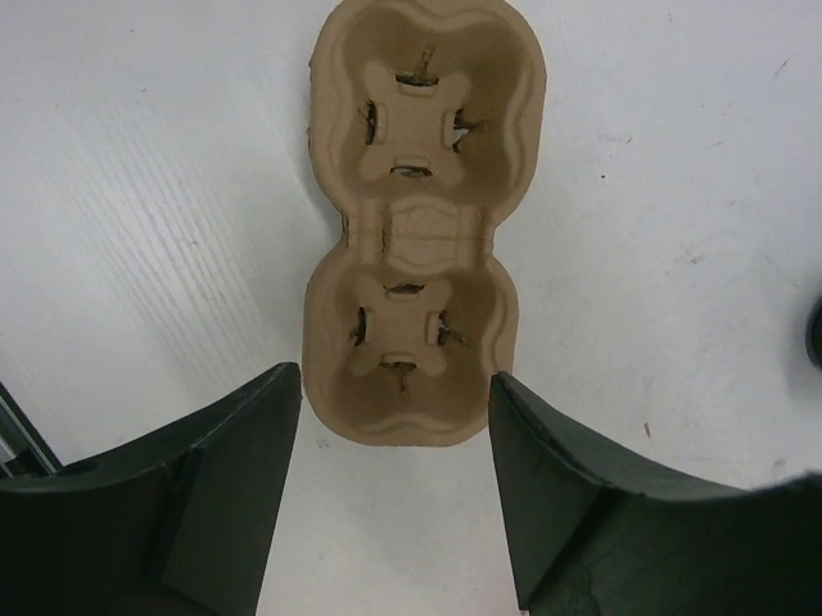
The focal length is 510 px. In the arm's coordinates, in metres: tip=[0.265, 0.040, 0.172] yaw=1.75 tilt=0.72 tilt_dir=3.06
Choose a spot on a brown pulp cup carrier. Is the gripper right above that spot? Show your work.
Brown pulp cup carrier: at (429, 86)
Going straight down, the gripper lands at: (351, 303)
Offset right in the picture ≈ 0.043 m
Offset up in the picture ≈ 0.111 m
Picture right, in the arm's axes = (cos(yaw), sin(yaw)) = (cos(1.75), sin(1.75)) = (-0.178, 0.984)
Picture up, in the arm's axes = (-sin(yaw), cos(yaw)) = (-0.984, -0.178)
Move = offset right × picture right + offset up × picture up = 0.043 × (-0.178, 0.984) + 0.111 × (-0.984, -0.178) = (-0.117, 0.023) m
Goal = tip + move = (0.265, 0.040) + (-0.117, 0.023) = (0.148, 0.063) m
Length of the move = √((-0.117)² + 0.023²) = 0.119 m
Lined up (within 0.02 m)? 0.119 ≥ 0.02, so no
